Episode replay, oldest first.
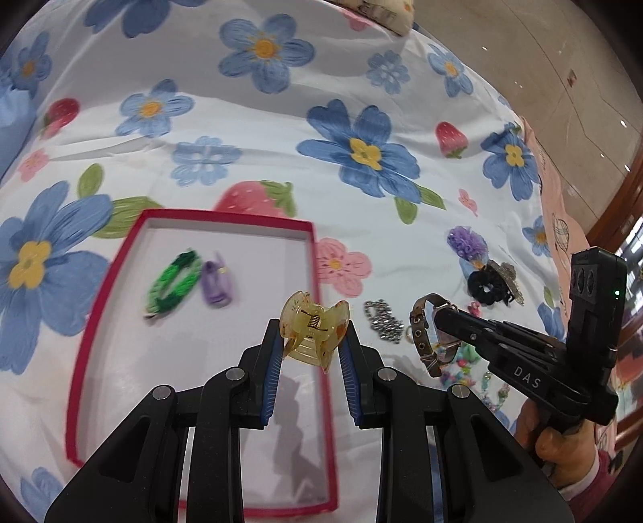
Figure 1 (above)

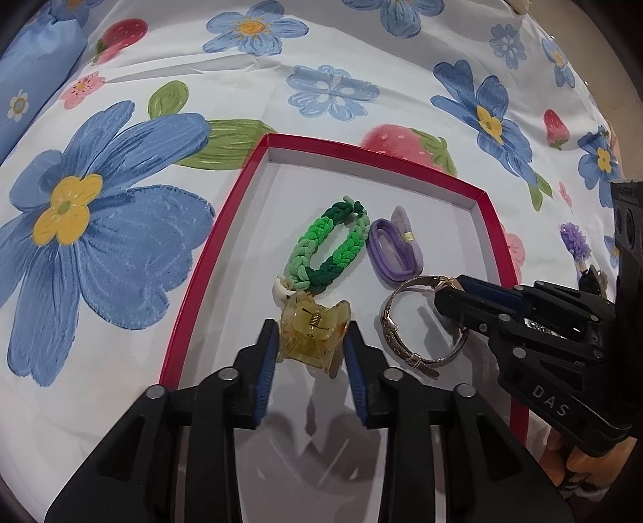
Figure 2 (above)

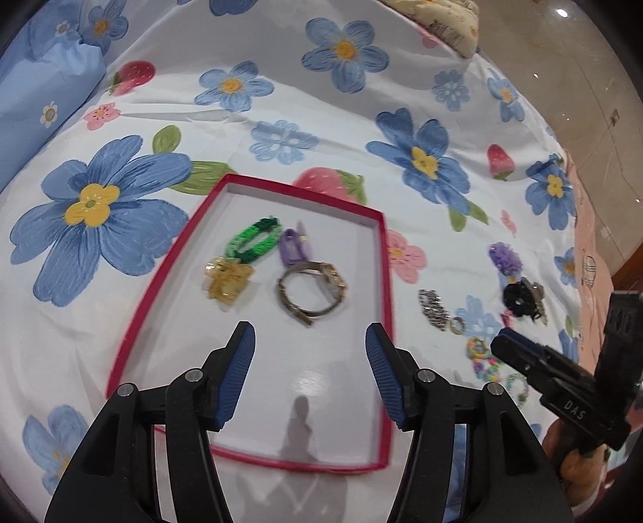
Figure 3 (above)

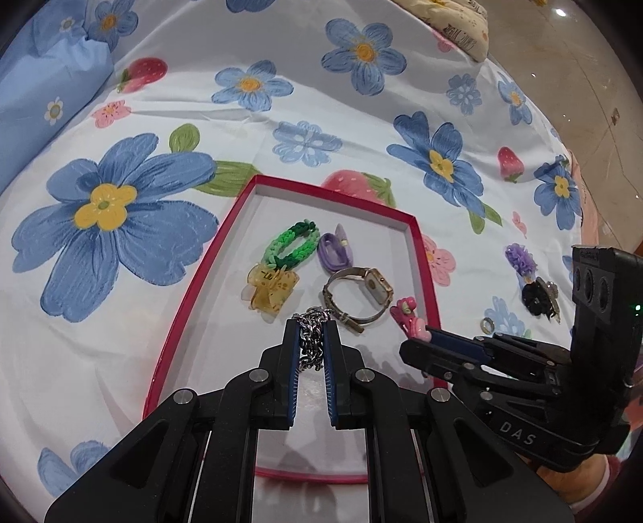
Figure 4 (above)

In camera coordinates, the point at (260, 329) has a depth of 0.192 m.
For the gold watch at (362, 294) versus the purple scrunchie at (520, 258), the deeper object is the purple scrunchie.
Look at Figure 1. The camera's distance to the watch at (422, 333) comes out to 0.154 m.
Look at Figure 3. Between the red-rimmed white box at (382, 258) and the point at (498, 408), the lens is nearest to the point at (498, 408).
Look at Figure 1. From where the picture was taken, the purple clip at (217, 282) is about 0.223 m away.
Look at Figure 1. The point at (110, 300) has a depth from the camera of 0.184 m.
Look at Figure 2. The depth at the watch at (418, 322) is 0.147 m.
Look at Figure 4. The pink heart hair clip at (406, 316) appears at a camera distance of 0.156 m.
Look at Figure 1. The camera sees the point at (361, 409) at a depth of 0.067 m.
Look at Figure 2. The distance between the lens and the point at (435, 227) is 0.189 m.
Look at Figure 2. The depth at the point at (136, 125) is 0.172 m.
